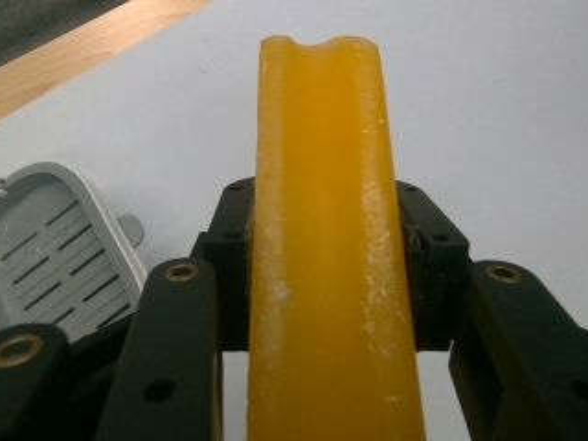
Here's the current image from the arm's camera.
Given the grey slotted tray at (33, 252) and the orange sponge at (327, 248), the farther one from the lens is the grey slotted tray.
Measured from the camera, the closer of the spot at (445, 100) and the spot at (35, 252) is the spot at (35, 252).
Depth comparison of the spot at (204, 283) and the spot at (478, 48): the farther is the spot at (478, 48).
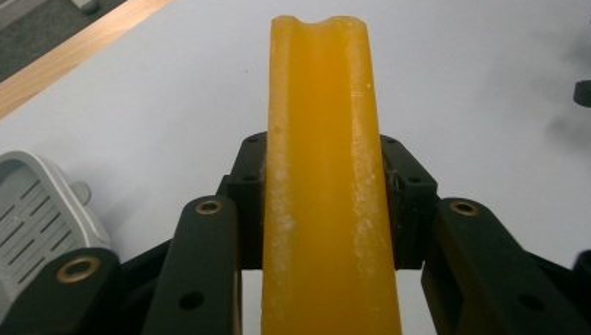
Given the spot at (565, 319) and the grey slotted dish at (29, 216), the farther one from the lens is the grey slotted dish at (29, 216).
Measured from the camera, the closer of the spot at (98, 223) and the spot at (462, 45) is the spot at (98, 223).
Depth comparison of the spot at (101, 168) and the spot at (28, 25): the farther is the spot at (28, 25).
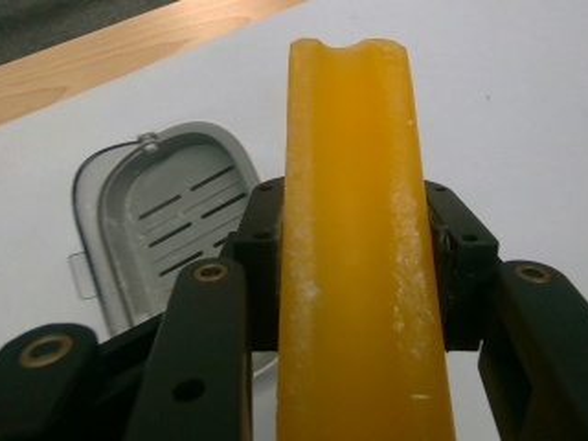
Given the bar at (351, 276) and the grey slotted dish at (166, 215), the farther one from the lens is the grey slotted dish.
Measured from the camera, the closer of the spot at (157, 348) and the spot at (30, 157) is the spot at (157, 348).
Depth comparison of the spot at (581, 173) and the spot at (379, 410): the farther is the spot at (581, 173).
